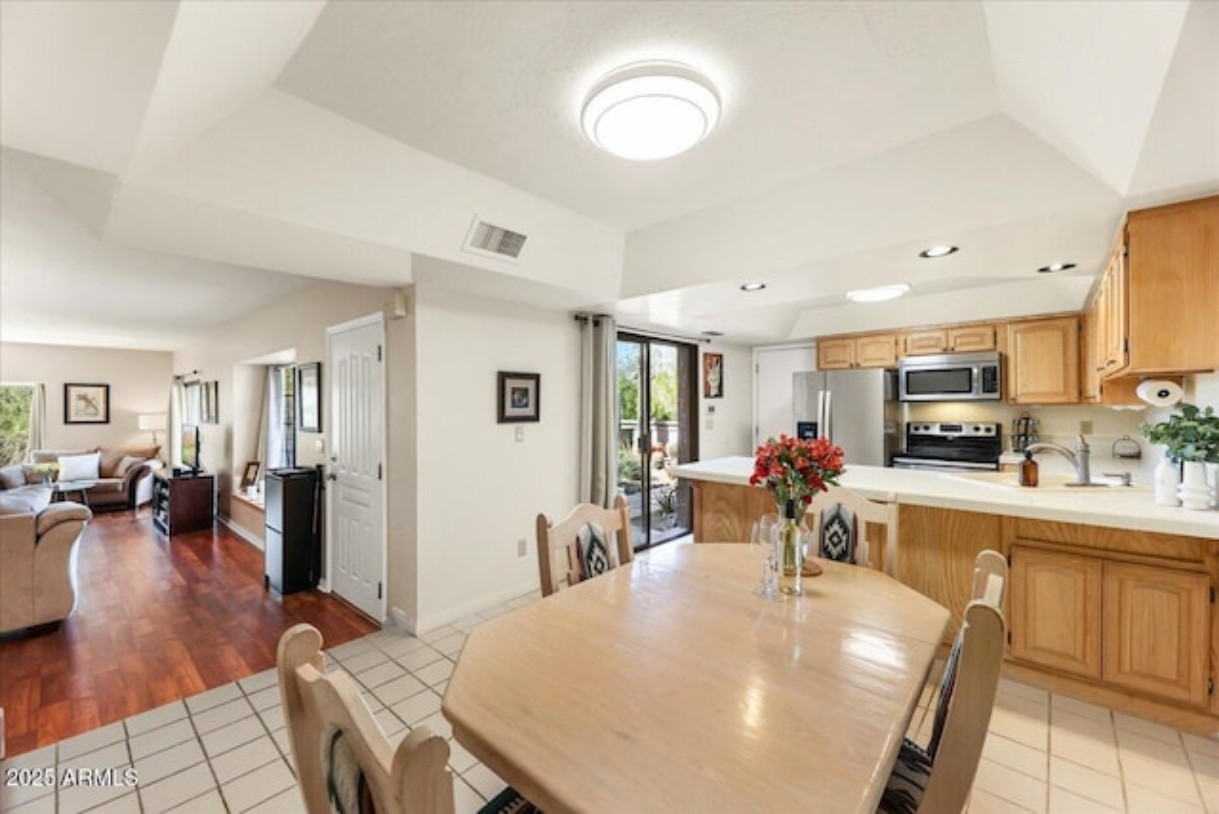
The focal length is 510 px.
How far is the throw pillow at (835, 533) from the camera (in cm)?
218.2
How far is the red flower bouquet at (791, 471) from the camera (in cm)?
168.6
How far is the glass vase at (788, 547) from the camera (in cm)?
171.6
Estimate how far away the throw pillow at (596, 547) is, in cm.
202.2
